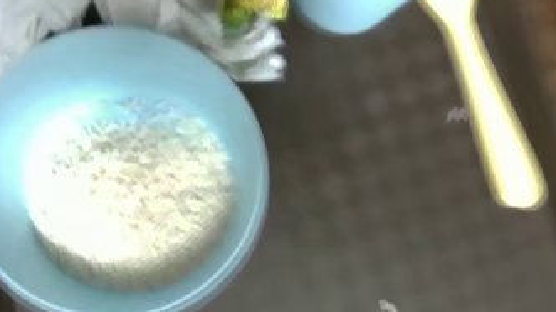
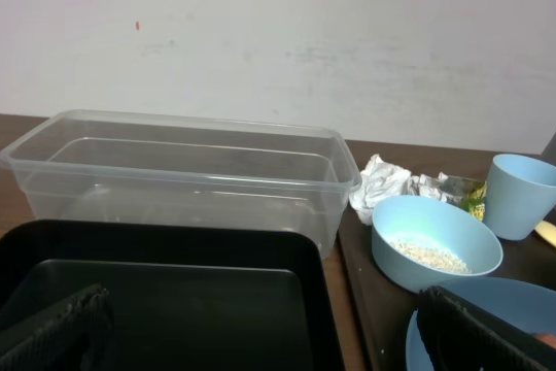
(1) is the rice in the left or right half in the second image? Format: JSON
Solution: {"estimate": "right"}
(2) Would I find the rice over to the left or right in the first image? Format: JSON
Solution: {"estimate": "left"}
